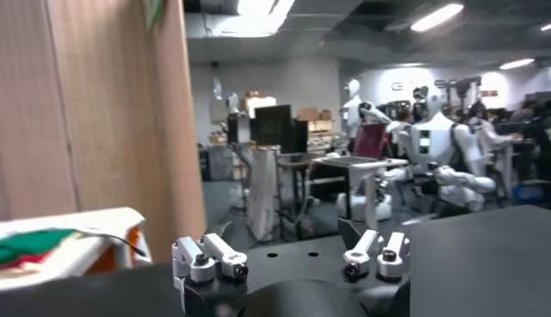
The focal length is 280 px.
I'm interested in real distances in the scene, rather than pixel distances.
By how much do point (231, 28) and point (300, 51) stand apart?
72.66 inches

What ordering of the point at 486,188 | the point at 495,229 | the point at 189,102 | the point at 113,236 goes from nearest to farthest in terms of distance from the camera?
the point at 495,229
the point at 113,236
the point at 189,102
the point at 486,188

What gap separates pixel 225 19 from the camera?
21.895 ft

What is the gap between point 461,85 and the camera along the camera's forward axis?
2.321 meters

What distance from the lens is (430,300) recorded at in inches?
15.75

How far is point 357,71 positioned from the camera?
7.372 metres

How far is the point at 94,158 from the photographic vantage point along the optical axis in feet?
5.148

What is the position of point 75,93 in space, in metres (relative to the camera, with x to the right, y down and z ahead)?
(-1.067, -0.351, 1.489)

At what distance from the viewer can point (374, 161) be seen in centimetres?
177.7

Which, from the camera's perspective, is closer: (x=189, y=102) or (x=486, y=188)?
(x=189, y=102)

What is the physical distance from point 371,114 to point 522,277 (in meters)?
2.579

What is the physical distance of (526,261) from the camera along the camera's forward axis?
0.481 meters

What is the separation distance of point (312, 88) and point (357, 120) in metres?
4.710

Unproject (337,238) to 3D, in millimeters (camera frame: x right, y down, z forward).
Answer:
(139, 179, 644)

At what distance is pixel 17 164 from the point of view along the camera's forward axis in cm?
159.4

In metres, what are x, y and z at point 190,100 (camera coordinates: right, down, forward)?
(-0.422, -0.293, 1.398)

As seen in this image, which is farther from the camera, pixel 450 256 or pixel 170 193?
pixel 170 193

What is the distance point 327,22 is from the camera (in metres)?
7.021

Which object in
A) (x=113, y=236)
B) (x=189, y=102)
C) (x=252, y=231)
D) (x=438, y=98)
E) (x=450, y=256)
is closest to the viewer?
(x=450, y=256)

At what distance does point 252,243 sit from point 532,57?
325.41 inches

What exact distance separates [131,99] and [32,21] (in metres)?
0.560

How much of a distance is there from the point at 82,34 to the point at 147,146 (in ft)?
2.237

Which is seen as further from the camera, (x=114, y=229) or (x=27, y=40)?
(x=27, y=40)
